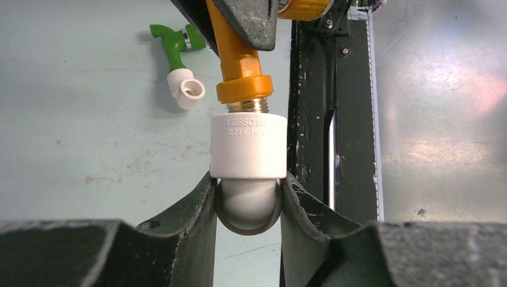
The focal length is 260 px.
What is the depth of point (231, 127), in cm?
11.2
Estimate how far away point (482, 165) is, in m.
0.394
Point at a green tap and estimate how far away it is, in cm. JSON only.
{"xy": [183, 40], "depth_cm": 38.3}
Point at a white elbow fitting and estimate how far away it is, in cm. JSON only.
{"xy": [187, 86], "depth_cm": 35.0}
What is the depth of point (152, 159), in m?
0.359
